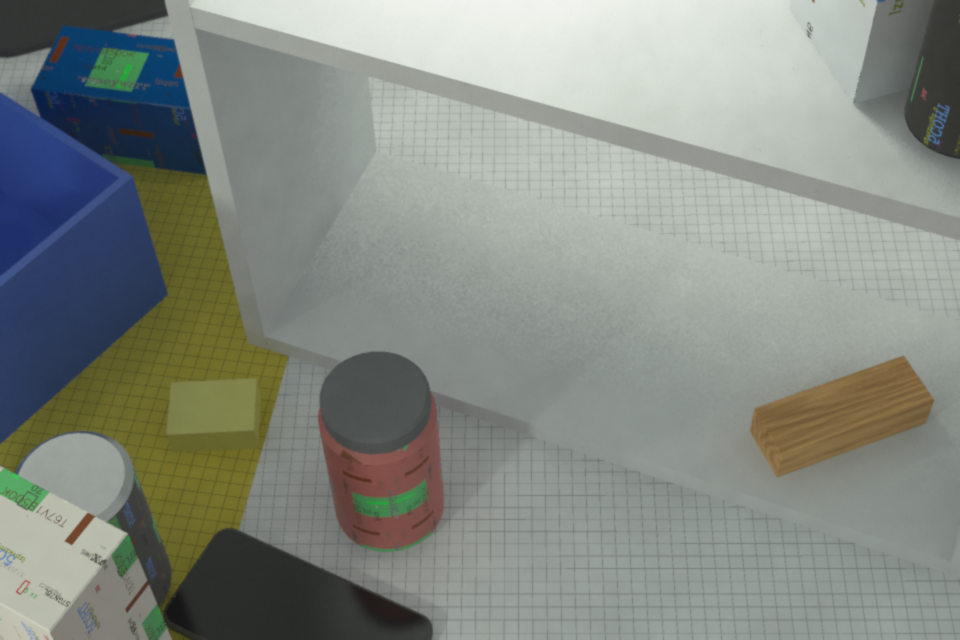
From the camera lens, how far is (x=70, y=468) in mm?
848

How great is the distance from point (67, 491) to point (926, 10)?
49.9cm

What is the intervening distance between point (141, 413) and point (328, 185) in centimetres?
19.6

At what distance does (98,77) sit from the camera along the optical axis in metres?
1.104

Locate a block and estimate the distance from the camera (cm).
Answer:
(214,415), 98.8 cm

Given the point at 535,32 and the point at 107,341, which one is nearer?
the point at 535,32

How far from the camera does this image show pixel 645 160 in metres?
1.137

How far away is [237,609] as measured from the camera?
3.021 ft

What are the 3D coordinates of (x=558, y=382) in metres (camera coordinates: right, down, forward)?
(0.050, 0.040, 1.004)

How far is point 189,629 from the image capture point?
0.914 m

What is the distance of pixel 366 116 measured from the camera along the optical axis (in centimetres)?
108.8

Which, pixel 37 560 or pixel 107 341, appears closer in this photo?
pixel 37 560

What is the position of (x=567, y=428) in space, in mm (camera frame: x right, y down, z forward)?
(55, 68, 983)

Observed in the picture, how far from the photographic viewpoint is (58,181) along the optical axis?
104.8cm

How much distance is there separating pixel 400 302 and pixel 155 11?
1.175ft

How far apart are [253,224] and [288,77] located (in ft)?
0.301

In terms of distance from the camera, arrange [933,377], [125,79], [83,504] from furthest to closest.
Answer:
[125,79], [933,377], [83,504]

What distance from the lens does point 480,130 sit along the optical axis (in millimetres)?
1159
